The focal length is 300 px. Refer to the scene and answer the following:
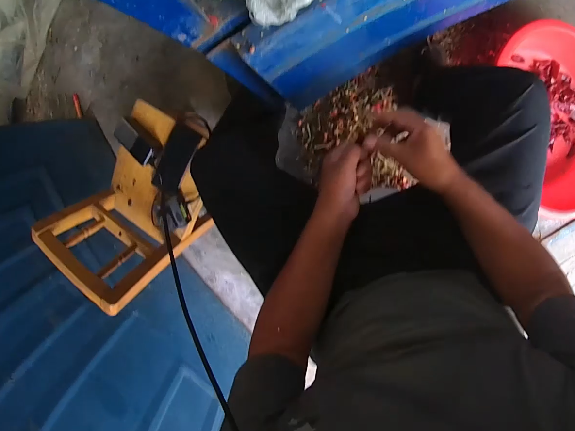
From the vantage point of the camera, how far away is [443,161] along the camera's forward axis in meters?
0.340

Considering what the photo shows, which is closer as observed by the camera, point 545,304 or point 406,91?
point 545,304

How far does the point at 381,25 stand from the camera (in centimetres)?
40.2

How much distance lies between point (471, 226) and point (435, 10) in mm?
419

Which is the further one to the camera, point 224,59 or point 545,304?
point 224,59

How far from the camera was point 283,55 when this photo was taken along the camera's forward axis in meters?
0.363

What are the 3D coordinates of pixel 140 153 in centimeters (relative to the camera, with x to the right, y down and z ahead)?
(-33.7, -13.3, 60.2)

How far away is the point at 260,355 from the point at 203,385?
447 mm

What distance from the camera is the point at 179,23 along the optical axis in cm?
25.6

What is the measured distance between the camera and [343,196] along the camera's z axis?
0.401m

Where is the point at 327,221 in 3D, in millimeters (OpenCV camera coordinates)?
(53, 8, 400)

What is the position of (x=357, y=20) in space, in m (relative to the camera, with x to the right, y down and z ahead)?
(0.088, -0.291, 0.364)

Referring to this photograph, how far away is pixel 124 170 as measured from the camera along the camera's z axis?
2.234 ft

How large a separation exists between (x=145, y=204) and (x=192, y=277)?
41.9 cm

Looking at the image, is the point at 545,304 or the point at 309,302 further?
the point at 309,302

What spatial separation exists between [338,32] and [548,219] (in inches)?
42.41

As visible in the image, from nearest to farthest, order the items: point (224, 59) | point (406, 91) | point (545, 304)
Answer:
point (545, 304) < point (224, 59) < point (406, 91)

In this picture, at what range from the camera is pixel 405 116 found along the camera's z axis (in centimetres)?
36.4

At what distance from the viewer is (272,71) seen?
399mm

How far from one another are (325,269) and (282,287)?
0.219 ft

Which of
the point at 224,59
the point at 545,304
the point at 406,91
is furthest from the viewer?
the point at 406,91

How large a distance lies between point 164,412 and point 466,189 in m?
0.795

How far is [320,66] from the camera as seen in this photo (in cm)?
45.6
